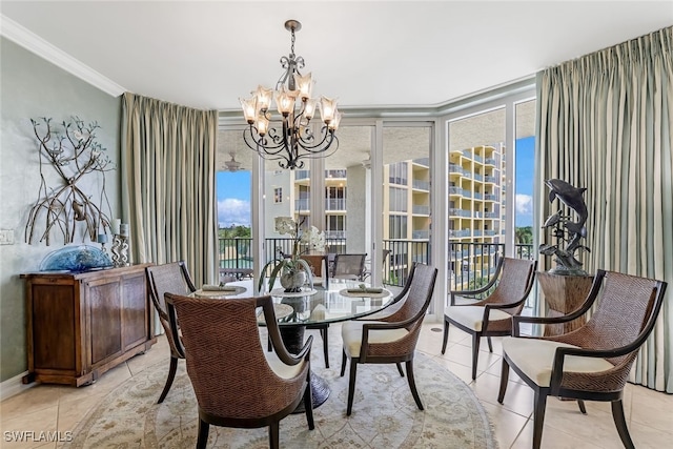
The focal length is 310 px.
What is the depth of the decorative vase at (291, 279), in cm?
237.1
